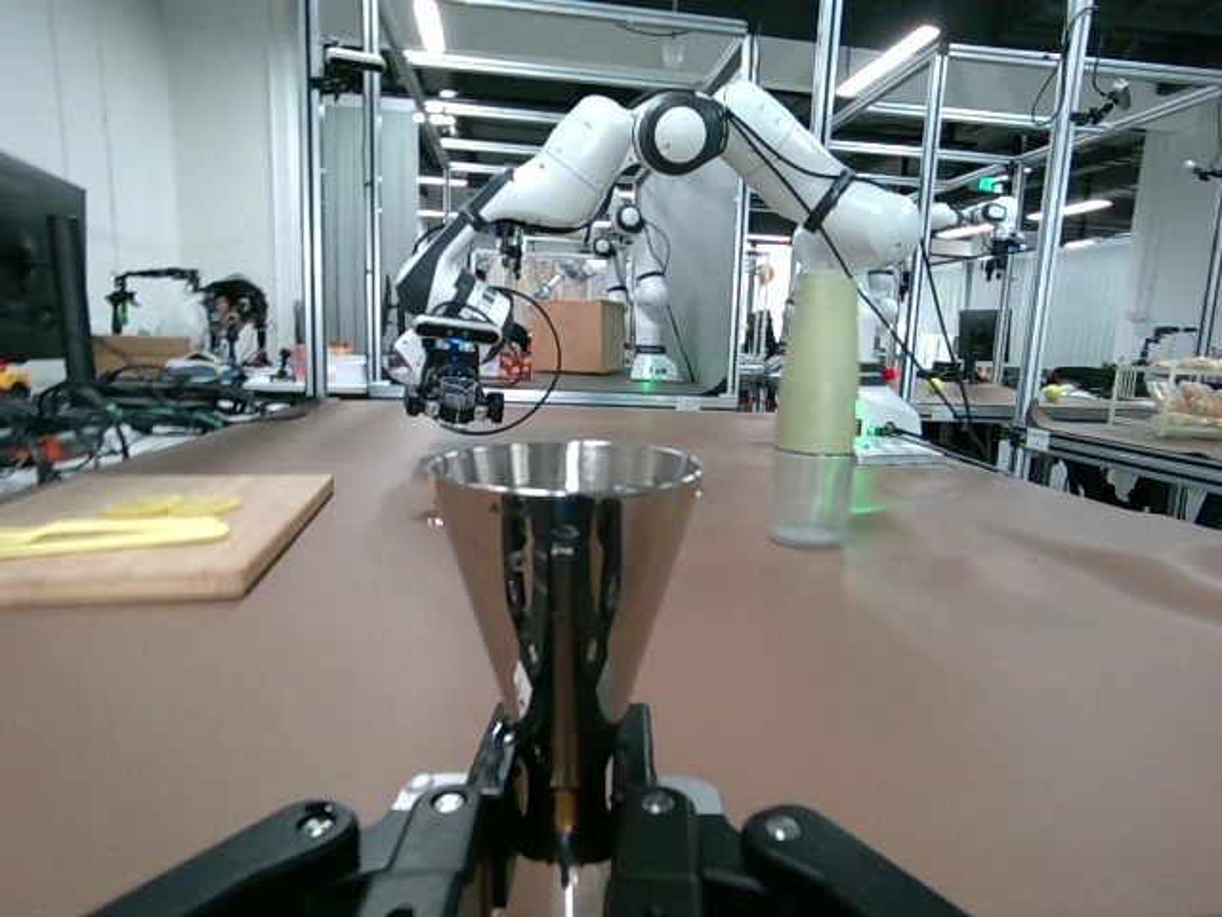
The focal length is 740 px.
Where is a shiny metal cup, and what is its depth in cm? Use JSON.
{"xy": [566, 530], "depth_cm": 11.0}
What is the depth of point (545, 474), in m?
0.150
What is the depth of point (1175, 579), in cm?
58.6
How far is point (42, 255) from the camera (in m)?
1.200
